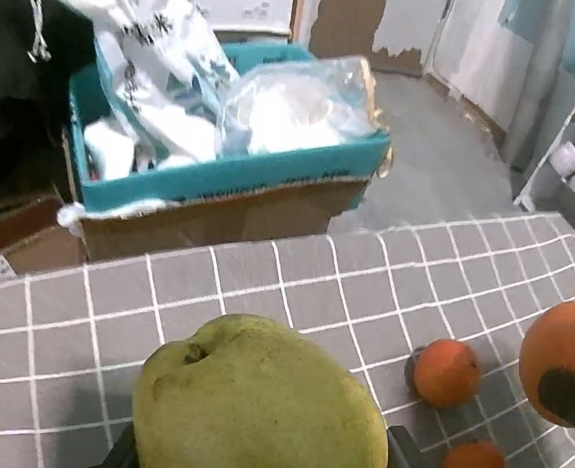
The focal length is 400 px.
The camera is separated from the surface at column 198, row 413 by 0.07 m.
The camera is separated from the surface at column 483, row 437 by 0.23 m.
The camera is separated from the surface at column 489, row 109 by 1.50 m.
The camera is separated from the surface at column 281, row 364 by 0.08 m.
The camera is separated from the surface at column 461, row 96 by 1.59 m.
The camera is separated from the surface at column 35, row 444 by 0.16 m.
